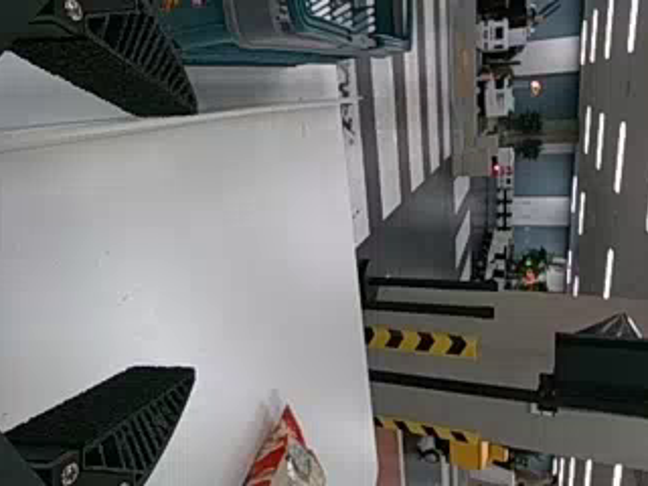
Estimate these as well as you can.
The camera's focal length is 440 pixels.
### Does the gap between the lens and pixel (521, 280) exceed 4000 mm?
Yes.

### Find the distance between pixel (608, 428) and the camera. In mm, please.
2286 mm.

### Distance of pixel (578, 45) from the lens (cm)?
1240.6 cm.

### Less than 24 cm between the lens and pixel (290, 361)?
No.

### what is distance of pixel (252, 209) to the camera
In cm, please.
50.4 cm.

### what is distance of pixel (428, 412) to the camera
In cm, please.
274.0 cm.

